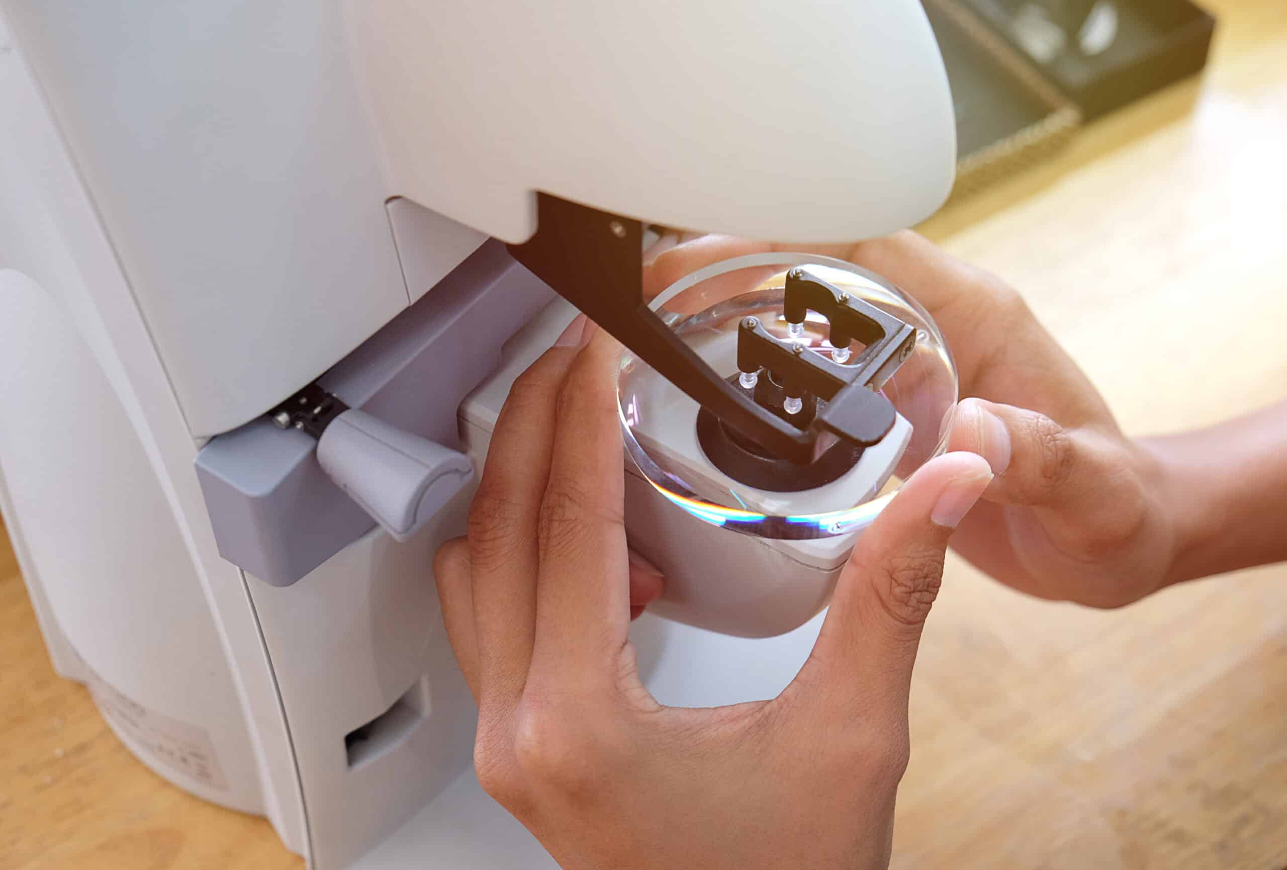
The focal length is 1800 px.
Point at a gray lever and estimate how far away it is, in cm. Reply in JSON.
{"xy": [391, 470], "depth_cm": 34.7}
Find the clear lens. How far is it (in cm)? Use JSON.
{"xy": [716, 341], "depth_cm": 40.7}
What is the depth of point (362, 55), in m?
0.333
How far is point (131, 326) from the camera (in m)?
0.335
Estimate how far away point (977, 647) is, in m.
0.529
